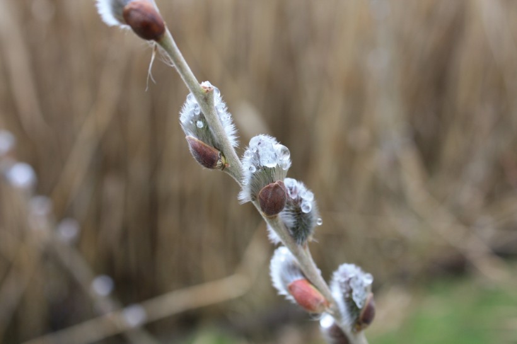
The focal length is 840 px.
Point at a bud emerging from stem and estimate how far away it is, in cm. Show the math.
Location: (295, 282)
Edge pixels: (273, 255), (320, 312)
Apparent size = √((320 - 273)² + (312 - 255)²) = 74 px
Physical size ≈ 1.3 cm
Depth = focal length · physical size / apparent size = 840 · 1.3 / 74 = 14.8 cm
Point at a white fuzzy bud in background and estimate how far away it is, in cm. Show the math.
Location: (263, 166)
Edge pixels: (243, 202), (276, 140)
Apparent size = √((276 - 243)² + (202 - 140)²) = 70 px
Physical size ≈ 1.1 cm
Depth = focal length · physical size / apparent size = 840 · 1.1 / 70 = 13.2 cm
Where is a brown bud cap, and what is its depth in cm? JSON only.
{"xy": [307, 296], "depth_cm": 14.8}
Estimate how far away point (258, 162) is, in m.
0.137
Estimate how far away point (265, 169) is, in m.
0.137
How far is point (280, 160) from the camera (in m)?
0.138
